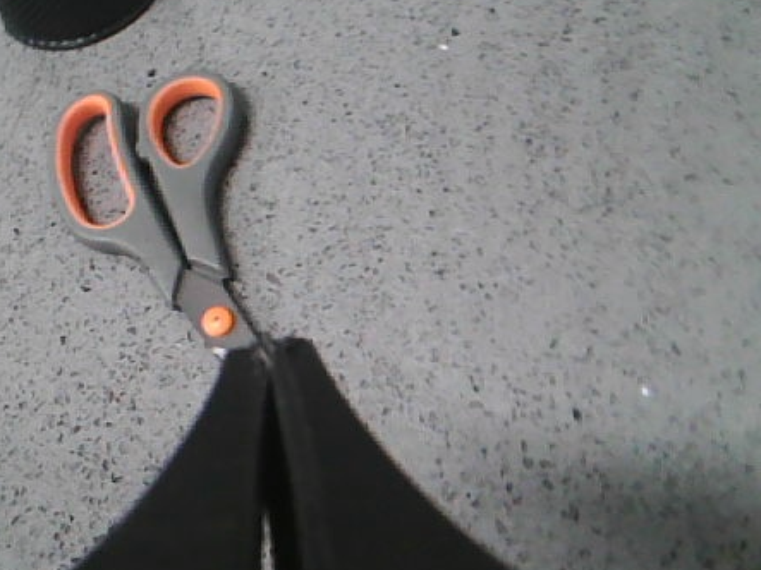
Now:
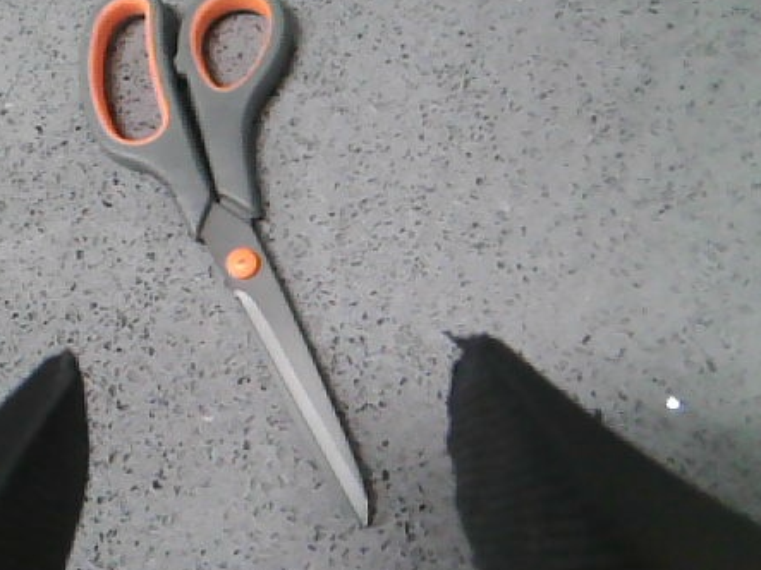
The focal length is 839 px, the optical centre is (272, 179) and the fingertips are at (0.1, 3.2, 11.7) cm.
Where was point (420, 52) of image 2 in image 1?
[361, 108]
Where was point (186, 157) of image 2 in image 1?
[155, 232]
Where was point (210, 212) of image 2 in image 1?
[182, 279]
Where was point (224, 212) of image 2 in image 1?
[195, 276]
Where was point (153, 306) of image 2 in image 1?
[138, 377]
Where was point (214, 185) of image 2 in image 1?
[184, 254]
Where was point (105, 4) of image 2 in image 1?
[67, 109]
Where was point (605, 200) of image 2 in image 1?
[551, 211]
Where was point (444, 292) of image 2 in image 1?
[413, 320]
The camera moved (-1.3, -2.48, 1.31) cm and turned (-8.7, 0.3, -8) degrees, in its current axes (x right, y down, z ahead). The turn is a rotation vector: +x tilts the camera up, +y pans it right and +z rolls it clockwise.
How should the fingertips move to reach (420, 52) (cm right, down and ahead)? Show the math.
In image 1: (361, 108)
Lens distortion: small
Without the rotation = (361, 108) rotated by (8.7, -0.3, 8) degrees = (377, -9)
Parallax in y = -9 − 52 = -61 px
Pixels from centre = -9 − 179 = -188 px
Depth = (focal length × move down − pixels from centre × move ahead) ÷ parallax = (839 × (-2.48) − (-188) × 1.31) ÷ (-61) = (-2080.72 − (-246.28)) ÷ (-61) = -1834.44 ÷ (-61) = 30.1 cm
Right of the camera = (x − centre x) × depth ÷ focal length = (420 − 272) × 30.1 ÷ 839 = 5.3 cm
Down from the camera = (y − centre y) × depth ÷ focal length = (52 − 179) × 30.1 ÷ 839 = -4.6 cm
Offset = (right, down, depth) − fingertips = (5.3, -4.6, 30.1) − (0.1, 3.2, 11.7) = (5.2, -7.8, 18.4) cm
Between the fingers? no
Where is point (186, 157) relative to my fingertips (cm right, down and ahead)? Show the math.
In image 1: (155, 232)
Lens distortion: small
Without the rotation = (155, 232) rotated by (8.7, -0.3, 8) degrees = (153, 88)
Parallax in y = 88 − 157 = -69 px
Pixels from centre = 88 − 179 = -91 px
Depth = (focal length × move down − pixels from centre × move ahead) ÷ parallax = (839 × (-2.48) − (-91) × 1.31) ÷ (-69) = (-2080.72 − (-119.21)) ÷ (-69) = -1961.51 ÷ (-69) = 28.4 cm
Right of the camera = (x − centre x) × depth ÷ focal length = (186 − 272) × 28.4 ÷ 839 = -2.9 cm
Down from the camera = (y − centre y) × depth ÷ focal length = (157 − 179) × 28.4 ÷ 839 = -0.7 cm
Offset = (right, down, depth) − fingertips = (-2.9, -0.7, 28.4) − (0.1, 3.2, 11.7) = (-3.0, -3.9, 16.7) cm
Between the fingers? no
